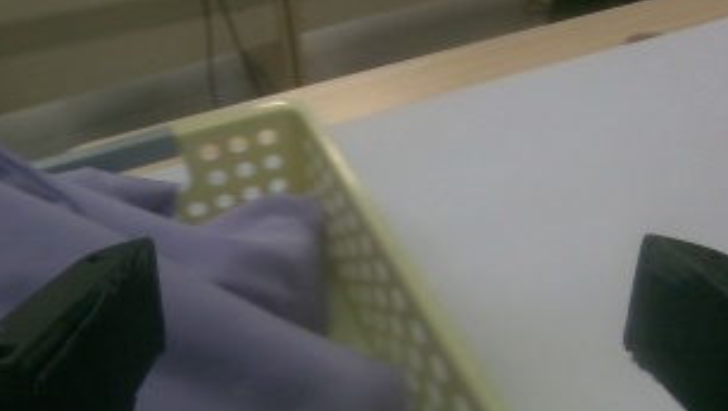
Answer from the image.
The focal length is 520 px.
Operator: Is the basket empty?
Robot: No, there is cloth in it.
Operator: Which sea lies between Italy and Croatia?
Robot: The Adriatic Sea lies between Italy and Croatia.
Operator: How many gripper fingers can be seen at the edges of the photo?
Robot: Two gripper fingers.
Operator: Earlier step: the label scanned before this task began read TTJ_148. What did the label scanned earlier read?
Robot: The label scanned earlier read TTJ_148.
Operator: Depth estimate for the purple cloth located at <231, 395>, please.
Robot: Around 17.2 centimetres
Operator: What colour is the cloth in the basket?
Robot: The cloth is purple.
